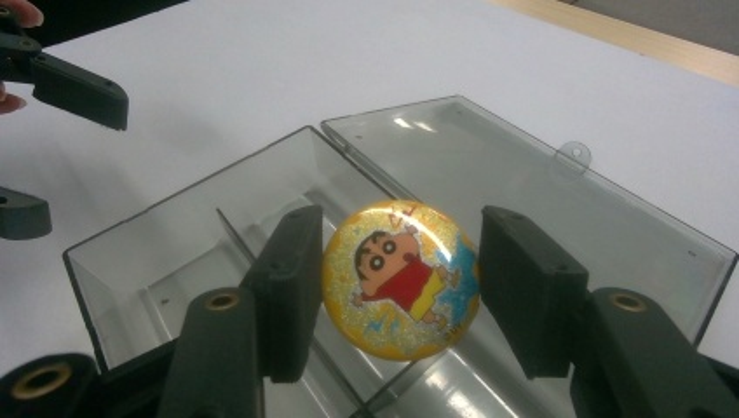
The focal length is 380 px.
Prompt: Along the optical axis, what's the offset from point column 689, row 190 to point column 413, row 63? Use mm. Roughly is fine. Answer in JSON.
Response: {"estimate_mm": 98}

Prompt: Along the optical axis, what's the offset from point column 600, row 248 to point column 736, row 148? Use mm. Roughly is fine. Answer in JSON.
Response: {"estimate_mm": 42}

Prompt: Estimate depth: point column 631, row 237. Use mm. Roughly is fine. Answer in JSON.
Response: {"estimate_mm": 199}

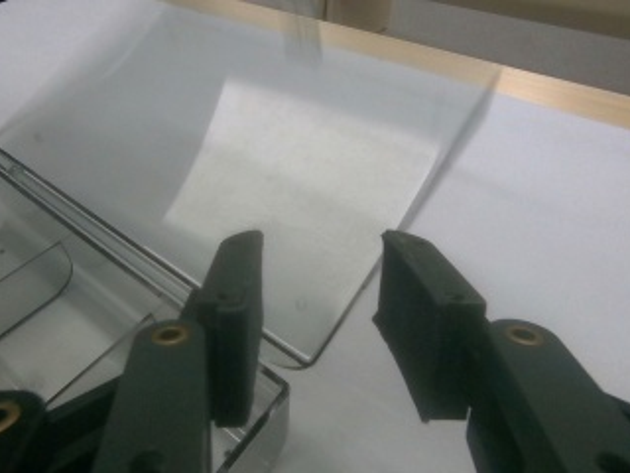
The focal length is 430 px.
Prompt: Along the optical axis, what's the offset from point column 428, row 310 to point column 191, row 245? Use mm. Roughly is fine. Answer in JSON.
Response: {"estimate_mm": 129}

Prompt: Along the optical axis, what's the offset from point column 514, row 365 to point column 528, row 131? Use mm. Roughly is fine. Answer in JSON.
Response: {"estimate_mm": 229}

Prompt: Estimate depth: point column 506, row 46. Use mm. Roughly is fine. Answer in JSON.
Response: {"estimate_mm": 2157}

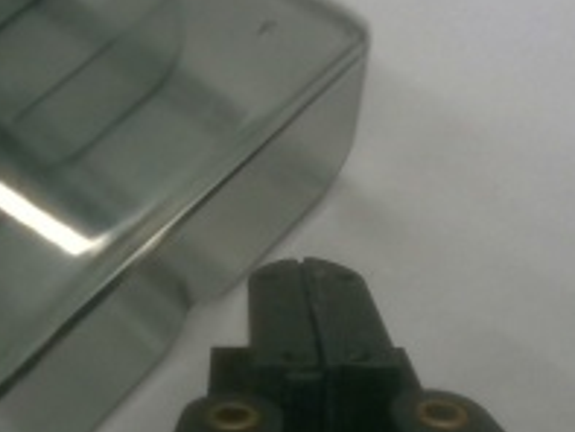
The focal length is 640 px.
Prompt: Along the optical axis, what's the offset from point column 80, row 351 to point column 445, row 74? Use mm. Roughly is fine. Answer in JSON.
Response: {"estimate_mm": 80}

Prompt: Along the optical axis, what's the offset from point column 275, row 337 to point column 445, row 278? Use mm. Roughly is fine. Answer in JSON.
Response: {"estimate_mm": 76}

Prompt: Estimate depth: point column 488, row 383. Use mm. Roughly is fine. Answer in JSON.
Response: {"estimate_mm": 148}

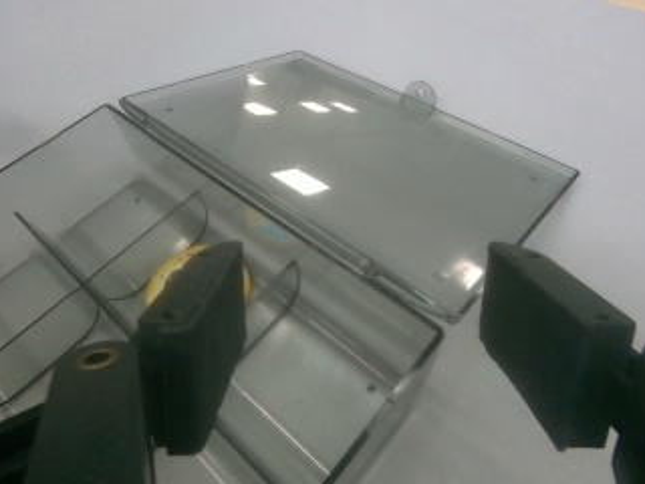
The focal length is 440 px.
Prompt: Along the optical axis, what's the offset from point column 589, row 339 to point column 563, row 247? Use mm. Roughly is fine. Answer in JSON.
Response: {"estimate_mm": 122}

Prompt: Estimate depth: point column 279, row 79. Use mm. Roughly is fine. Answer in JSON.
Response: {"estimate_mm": 275}

